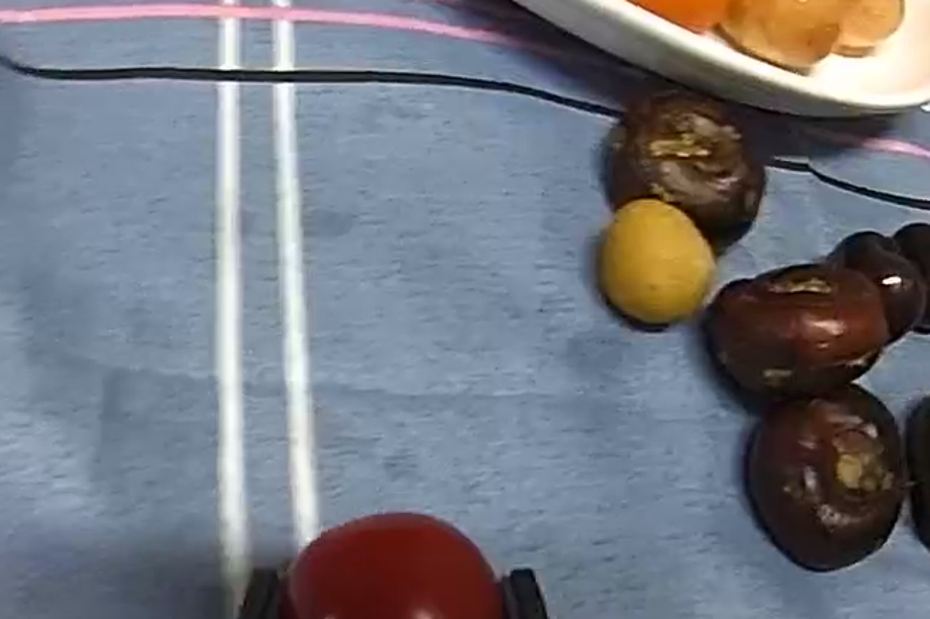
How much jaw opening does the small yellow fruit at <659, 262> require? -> Roughly 2.7 cm
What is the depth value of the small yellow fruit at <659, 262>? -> Roughly 18.4 cm
